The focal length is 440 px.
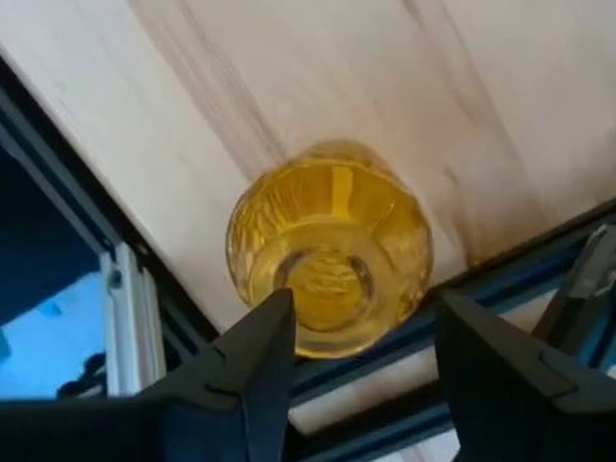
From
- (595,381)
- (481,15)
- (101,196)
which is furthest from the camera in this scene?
(101,196)

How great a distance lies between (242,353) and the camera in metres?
0.070

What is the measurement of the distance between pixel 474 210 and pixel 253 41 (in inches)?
5.20

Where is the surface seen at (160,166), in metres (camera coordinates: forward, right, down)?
(0.229, -0.075, -0.033)

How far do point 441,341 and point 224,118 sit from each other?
0.154 meters

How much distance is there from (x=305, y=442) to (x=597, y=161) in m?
0.230

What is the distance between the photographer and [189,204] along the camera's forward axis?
235mm

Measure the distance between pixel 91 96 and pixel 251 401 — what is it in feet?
0.678

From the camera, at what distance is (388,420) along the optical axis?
10.02 inches

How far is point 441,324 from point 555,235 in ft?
0.444

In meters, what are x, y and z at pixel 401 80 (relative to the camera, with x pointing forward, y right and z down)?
(0.197, 0.043, -0.068)

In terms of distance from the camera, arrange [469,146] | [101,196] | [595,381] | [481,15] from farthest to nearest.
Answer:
[101,196]
[469,146]
[481,15]
[595,381]

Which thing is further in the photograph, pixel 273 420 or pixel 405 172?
pixel 405 172

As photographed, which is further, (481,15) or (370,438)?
(370,438)

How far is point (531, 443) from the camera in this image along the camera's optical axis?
68 mm

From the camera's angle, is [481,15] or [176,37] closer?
[481,15]

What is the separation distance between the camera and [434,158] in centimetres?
20.8

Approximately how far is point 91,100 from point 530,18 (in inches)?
8.13

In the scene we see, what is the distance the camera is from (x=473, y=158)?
205 mm

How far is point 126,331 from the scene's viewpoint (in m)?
0.217

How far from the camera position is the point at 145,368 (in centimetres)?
20.6

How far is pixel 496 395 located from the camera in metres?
0.079

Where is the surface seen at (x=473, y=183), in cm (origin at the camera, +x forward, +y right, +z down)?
(20.9, 8.1, -2.3)
